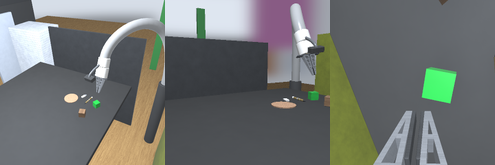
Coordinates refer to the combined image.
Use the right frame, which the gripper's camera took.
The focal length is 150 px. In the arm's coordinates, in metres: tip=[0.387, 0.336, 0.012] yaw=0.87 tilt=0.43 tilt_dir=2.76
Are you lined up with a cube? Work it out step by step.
Cube: at (439, 84)
Going straight down, the gripper lands at: (434, 92)
Offset right in the picture ≈ 0.006 m
Offset up in the picture ≈ 0.009 m
Picture right, in the arm's axes = (cos(yaw), sin(yaw)) = (cos(0.87), sin(0.87)) = (0.645, 0.764)
Picture up, in the arm's axes = (-sin(yaw), cos(yaw)) = (-0.764, 0.645)
Move = offset right * picture right + offset up * picture up = 0.006 * (0.645, 0.764) + 0.009 * (-0.764, 0.645) = (-0.003, 0.010) m
Goal = tip + move = (0.387, 0.336) + (-0.003, 0.010) = (0.384, 0.346) m
Length of the move = sqrt((-0.003)^2 + 0.010^2) = 0.010 m
Lined up (within 0.02 m)? 0.010 < 0.02, so yes
